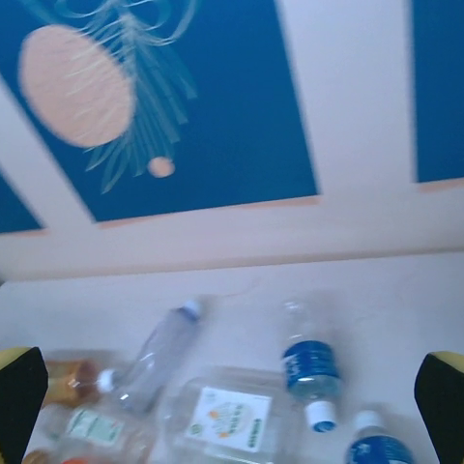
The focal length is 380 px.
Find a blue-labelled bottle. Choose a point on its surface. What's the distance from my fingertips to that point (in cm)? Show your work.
Where the fingertips would meet: at (230, 367), depth ~ 9.4 cm
Blue-labelled bottle: at (311, 374), depth ~ 41.4 cm
Forward = object depth - fingertip depth = 41.4 - 9.4 = 32.0 cm
Right of the fingertips ~ 9.3 cm
Down from the fingertips ~ 12.2 cm
Total distance = sqrt(forward**2 + right**2 + down**2) = sqrt(32.0**2 + 9.3**2 + 12.2**2) = 35.5 cm
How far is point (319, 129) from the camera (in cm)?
48.3
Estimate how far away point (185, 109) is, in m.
0.510
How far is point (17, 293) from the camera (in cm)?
84.7
